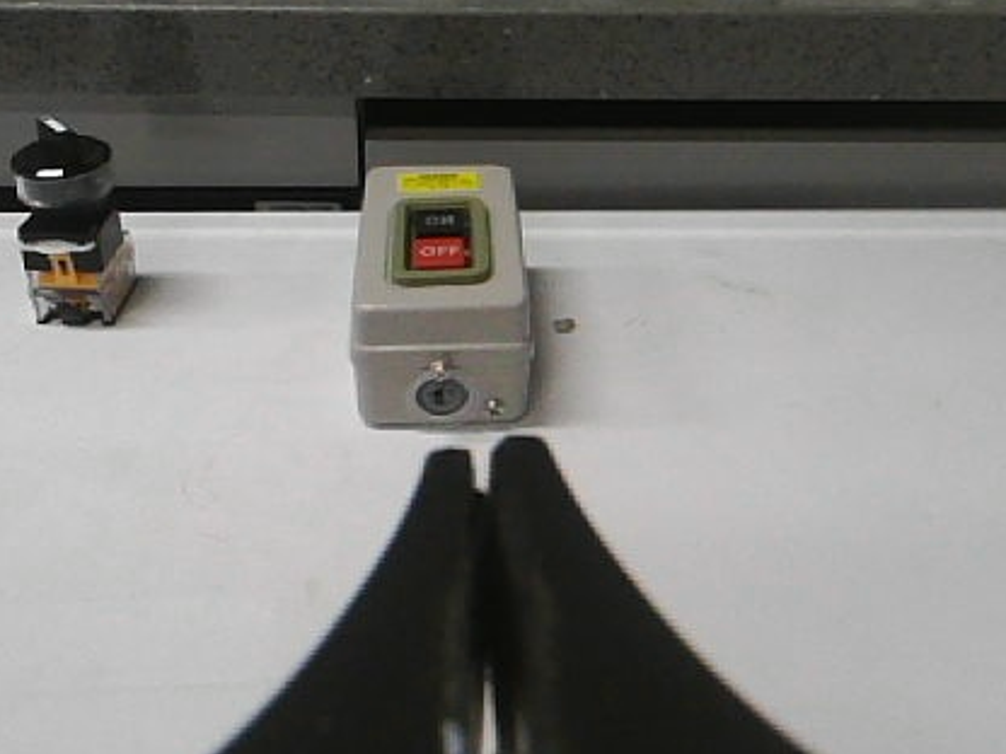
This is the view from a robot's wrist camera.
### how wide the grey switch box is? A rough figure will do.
2 inches

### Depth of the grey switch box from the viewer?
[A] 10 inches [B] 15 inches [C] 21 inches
B

